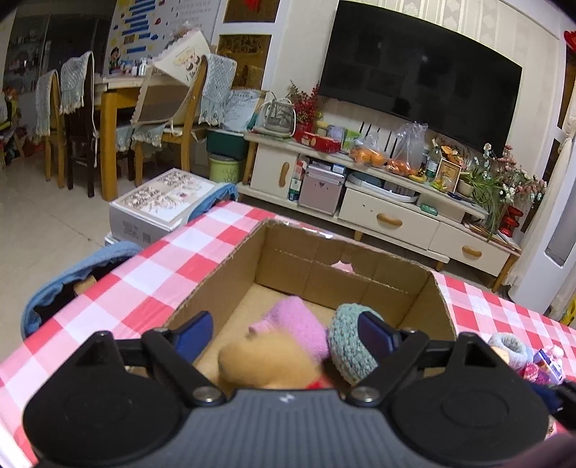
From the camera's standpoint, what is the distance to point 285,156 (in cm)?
137.6

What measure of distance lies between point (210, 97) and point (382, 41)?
3.404 ft

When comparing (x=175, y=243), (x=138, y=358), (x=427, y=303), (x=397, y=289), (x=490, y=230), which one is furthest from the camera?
(x=490, y=230)

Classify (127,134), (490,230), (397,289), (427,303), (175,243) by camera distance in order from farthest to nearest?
1. (127,134)
2. (490,230)
3. (175,243)
4. (397,289)
5. (427,303)

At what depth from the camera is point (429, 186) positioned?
1228mm

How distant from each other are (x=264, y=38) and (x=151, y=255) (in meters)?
1.679

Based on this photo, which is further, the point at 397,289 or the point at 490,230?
the point at 490,230

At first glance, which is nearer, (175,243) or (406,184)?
(175,243)

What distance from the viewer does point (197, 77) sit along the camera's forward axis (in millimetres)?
1134

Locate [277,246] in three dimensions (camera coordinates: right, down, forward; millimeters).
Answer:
(-12, -6, 322)

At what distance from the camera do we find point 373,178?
4.441 feet

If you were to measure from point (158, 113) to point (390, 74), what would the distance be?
134.7cm

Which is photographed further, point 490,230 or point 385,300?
point 490,230

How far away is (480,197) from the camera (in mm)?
1227

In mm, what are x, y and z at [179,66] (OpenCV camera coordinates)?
(-554, -958, 1062)

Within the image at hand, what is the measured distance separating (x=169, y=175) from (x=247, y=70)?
1.365 metres

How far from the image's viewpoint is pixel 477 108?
1.084m

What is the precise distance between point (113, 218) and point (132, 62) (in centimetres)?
220.9

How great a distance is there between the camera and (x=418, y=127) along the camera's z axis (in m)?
1.140

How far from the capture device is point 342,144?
4.556ft

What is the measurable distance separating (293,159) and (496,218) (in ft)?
3.997

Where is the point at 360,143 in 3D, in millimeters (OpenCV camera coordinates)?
(374, -555, 1260)

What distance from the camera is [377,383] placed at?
6.5 centimetres
